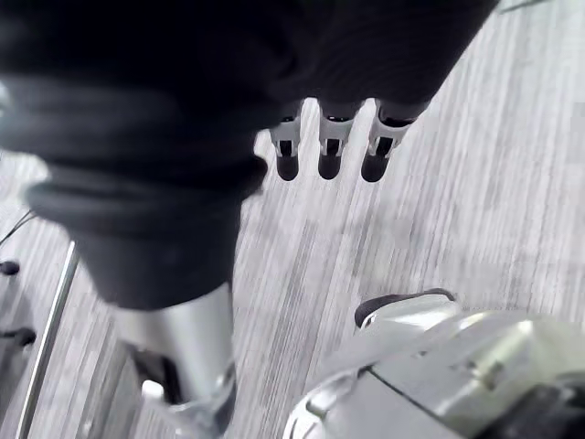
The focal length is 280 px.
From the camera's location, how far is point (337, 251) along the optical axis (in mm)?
613

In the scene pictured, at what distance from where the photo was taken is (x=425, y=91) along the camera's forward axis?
0.082 meters

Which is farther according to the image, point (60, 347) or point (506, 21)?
point (60, 347)

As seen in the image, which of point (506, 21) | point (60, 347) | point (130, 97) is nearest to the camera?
point (130, 97)

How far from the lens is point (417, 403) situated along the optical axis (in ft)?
0.524

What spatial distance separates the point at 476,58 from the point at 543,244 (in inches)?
15.75

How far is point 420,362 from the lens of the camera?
7.11 inches

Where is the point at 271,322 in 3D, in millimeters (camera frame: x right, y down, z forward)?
(-33, 214, 638)

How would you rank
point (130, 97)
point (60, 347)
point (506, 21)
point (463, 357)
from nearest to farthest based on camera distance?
point (130, 97)
point (463, 357)
point (506, 21)
point (60, 347)

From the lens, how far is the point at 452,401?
15.3cm

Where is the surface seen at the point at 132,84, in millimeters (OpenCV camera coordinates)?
(-24, -23, 43)

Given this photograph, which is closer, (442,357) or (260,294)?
(442,357)

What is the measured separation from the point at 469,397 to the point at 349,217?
18.95 inches

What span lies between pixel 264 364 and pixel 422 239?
0.438 m

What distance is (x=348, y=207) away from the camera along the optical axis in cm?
62.0

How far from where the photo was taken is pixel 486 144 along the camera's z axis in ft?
1.794

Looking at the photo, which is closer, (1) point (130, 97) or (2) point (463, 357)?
(1) point (130, 97)

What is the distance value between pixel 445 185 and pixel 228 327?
0.608 meters

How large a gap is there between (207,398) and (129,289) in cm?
3.8

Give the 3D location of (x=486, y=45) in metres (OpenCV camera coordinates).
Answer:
(0.421, -0.385, 0.569)

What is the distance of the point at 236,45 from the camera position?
4.6cm

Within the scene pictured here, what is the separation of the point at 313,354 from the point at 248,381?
170mm

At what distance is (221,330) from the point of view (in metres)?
0.072
